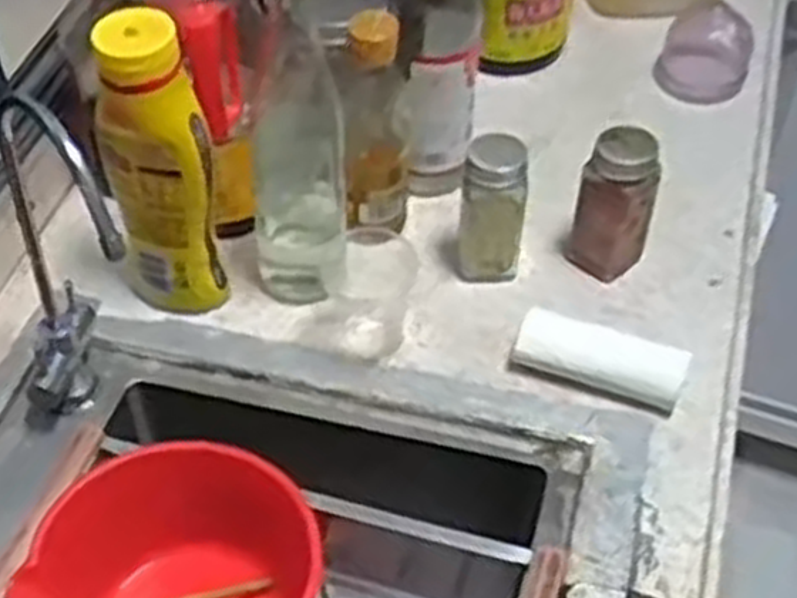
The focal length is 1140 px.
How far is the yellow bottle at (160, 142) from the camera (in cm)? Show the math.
Edges: (122, 7), (192, 315)
Actual span ≈ 22.5 cm
Span in pixels = sqrt((192 - 122)^2 + (315 - 7)^2) = 316 px
Distance from the camera = focal length * actual span / span in pixels = 1140 * 22.5 / 316 = 81.2 cm
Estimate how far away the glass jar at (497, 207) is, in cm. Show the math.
Edges: (500, 132), (485, 282)
Actual span ≈ 11.4 cm
Span in pixels = sqrt((500 - 485)^2 + (282 - 132)^2) = 151 px
Distance from the camera = focal length * actual span / span in pixels = 1140 * 11.4 / 151 = 86.1 cm
